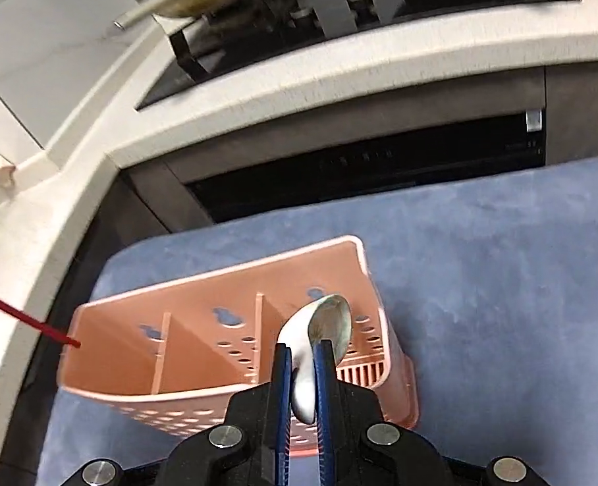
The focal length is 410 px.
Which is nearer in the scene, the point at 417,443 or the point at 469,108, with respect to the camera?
the point at 417,443

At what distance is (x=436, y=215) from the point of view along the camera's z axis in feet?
1.147

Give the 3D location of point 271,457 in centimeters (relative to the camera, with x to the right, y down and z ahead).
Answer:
(-0.5, 4.0, 6.9)

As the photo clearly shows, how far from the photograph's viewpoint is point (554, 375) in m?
0.230

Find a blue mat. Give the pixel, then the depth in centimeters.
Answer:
(565, 307), 25.3 centimeters

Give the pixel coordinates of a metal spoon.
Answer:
(318, 334)

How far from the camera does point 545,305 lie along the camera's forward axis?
26.2cm

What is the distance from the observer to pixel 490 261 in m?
0.303

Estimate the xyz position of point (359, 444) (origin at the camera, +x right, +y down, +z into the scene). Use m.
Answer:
(0.012, 0.039, 0.071)

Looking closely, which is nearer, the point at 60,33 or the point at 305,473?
the point at 305,473

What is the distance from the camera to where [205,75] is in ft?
2.087

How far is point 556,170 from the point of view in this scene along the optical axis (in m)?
0.327

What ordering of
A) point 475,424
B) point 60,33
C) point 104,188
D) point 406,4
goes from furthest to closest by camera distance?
point 60,33 → point 104,188 → point 406,4 → point 475,424

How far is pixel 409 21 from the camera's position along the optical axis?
49.9 cm

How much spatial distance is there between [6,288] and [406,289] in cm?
55.9

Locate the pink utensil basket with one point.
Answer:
[143, 340]

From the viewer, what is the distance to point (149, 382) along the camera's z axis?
0.266 meters

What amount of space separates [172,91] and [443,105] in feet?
1.456

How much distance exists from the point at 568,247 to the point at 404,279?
0.142m

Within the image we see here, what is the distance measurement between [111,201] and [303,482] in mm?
549
